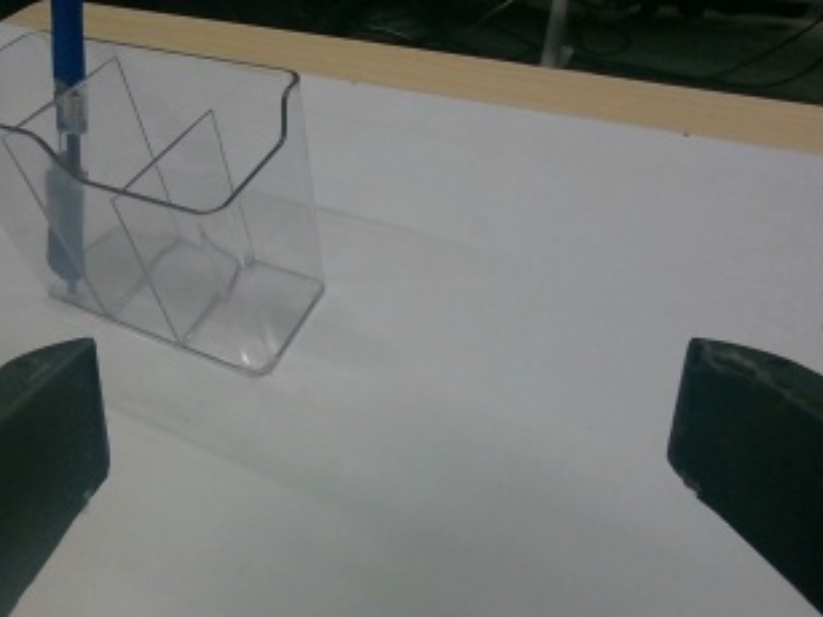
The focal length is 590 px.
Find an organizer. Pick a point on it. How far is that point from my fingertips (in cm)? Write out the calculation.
Where the fingertips would meet: pixel (377, 355), depth ≈ 11.2 cm
Organizer: pixel (146, 253), depth ≈ 20.2 cm
Ahead = object depth - fingertip depth = 20.2 - 11.2 = 9.0 cm
Right of the fingertips ≈ -7.3 cm
Down from the fingertips ≈ -3.0 cm
Total distance = √(ahead² + right² + down²) = √(9.0² + (-7.3)² + (-3.0)²) = 12.0 cm
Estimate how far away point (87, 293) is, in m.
0.253
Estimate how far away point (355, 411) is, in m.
0.224
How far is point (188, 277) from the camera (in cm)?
20.1
